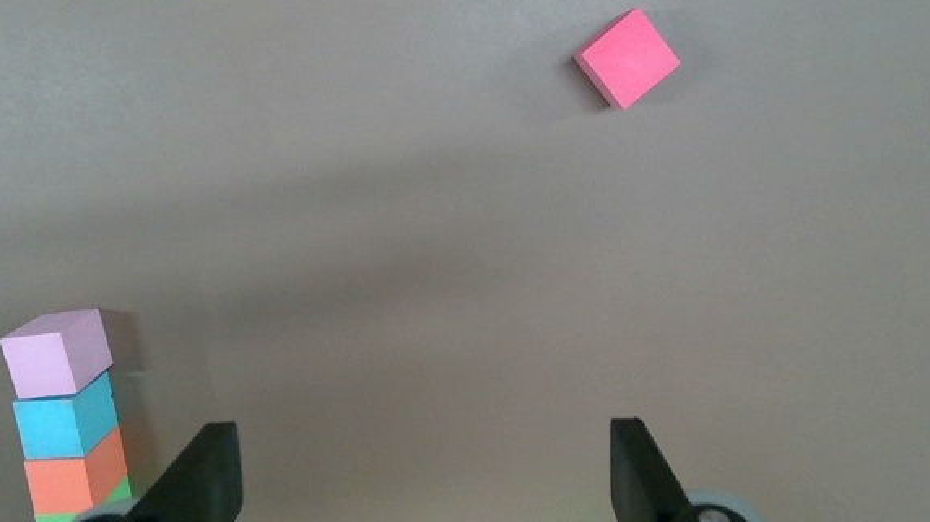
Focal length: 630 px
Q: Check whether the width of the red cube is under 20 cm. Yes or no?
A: Yes
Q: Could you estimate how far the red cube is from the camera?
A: 51.2 cm
